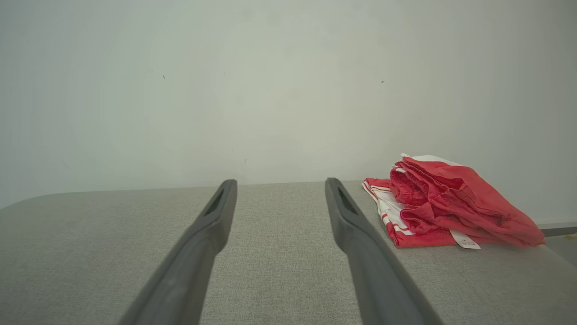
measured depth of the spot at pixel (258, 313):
216 mm
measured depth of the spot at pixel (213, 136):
637 mm
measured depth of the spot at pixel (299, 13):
522 mm
